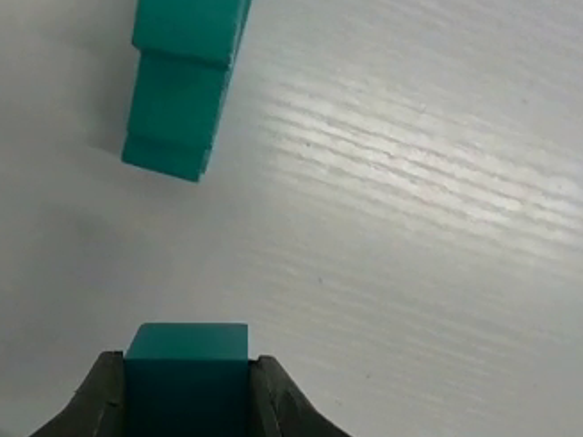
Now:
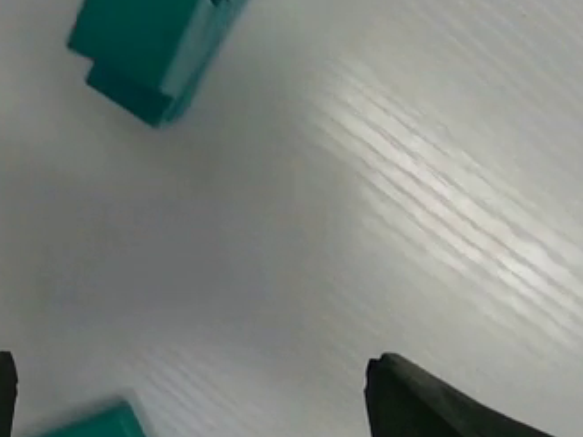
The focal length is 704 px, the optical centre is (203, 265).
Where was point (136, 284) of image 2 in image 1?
hidden
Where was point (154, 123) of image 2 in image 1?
[193, 178]
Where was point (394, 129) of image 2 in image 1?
[403, 114]
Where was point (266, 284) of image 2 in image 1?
[329, 290]
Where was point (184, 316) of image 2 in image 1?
[262, 343]
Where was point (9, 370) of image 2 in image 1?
on the gripper
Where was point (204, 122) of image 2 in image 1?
[227, 161]
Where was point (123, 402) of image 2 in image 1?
out of view
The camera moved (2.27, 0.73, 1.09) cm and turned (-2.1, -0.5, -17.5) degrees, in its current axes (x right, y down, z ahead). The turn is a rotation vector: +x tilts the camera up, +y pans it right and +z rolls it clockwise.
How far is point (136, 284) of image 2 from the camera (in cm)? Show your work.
Same point in image 1: hidden, so can't triangulate
Estimated depth ≈ 25.0 cm
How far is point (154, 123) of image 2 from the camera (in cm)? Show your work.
Same point in image 1: (193, 178)
Lens distortion: small
Without the rotation = (193, 178) rotated by (2.1, 0.5, 17.5) degrees = (230, 154)
Disparity in x = 230 - 154 = 76 px
Pixels from centre = 230 - 203 = 27 px
Depth = (focal length * move right - pixels from centre * move ahead) / disparity = (704 * 2.27 - 27 * 1.09) / 76 = (1598.08 - 29.43) / 76 = 1568.65 / 76 = 20.6 cm
